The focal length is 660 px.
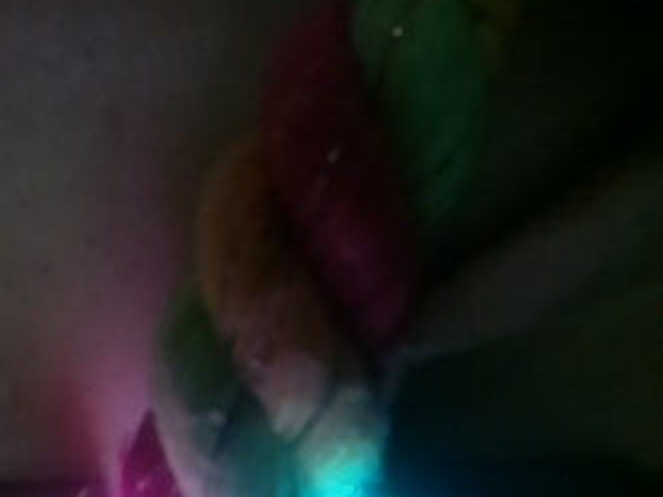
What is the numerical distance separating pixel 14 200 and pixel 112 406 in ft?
0.065

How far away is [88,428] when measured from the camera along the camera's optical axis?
0.181ft

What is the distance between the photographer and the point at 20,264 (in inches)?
2.08

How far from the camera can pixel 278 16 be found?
59 millimetres

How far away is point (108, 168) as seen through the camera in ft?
0.180

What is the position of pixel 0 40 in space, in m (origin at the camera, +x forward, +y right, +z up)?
(0.051, -0.027, 0.017)

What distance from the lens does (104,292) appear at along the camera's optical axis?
0.182 ft

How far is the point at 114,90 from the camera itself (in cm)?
5.5

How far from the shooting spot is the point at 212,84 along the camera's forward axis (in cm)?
5.8

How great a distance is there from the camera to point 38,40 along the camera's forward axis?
52mm

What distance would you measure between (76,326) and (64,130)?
0.055 ft

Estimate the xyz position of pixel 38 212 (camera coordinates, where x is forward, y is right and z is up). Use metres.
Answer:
(0.053, -0.024, 0.003)

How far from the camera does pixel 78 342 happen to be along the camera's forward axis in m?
0.055

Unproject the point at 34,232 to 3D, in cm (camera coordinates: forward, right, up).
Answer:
(5.3, -2.5, 0.2)
